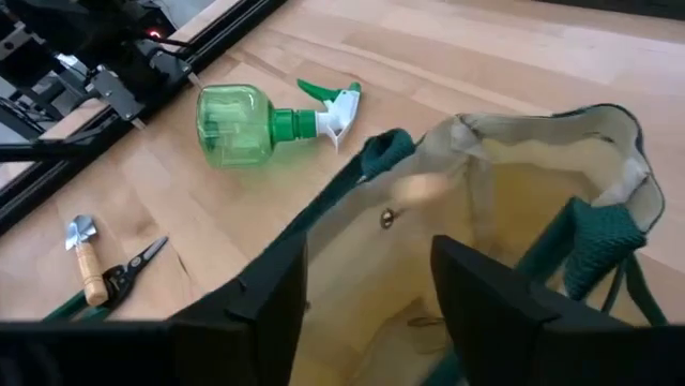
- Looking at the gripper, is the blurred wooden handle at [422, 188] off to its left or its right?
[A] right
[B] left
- [A] right
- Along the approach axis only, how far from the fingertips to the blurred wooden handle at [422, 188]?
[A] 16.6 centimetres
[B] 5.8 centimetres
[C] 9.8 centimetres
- [B] 5.8 centimetres
